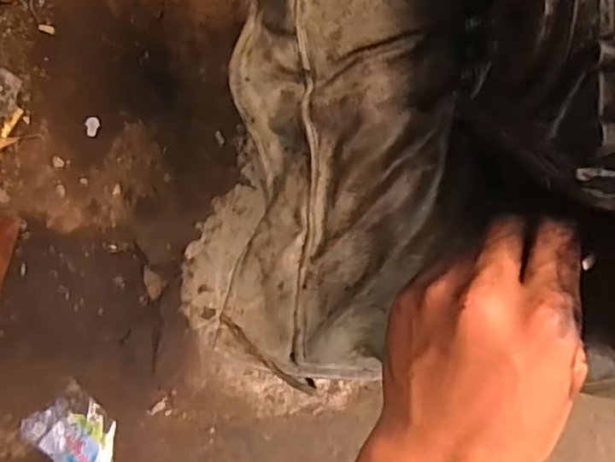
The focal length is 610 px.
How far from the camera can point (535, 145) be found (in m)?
0.28

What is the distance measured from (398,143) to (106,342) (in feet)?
2.15

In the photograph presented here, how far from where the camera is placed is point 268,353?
385 mm

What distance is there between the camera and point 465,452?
0.25m

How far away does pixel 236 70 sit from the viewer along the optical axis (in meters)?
0.41

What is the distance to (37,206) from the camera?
862 mm

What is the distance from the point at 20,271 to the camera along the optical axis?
0.84 metres

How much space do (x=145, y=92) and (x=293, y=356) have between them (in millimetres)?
634

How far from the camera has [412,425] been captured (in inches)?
10.41

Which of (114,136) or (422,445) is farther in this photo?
(114,136)

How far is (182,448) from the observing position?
88.8 cm

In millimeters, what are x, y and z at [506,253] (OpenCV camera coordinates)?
(78, 8, 256)

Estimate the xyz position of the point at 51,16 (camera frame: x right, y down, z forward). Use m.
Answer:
(-0.397, -0.331, 0.875)

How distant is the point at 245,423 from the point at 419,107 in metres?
0.65

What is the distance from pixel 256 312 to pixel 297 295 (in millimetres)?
32

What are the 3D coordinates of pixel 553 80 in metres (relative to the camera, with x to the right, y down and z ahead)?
(0.104, -0.066, 0.274)

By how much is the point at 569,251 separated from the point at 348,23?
7.76 inches

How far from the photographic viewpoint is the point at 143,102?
894mm

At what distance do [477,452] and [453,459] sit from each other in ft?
0.03
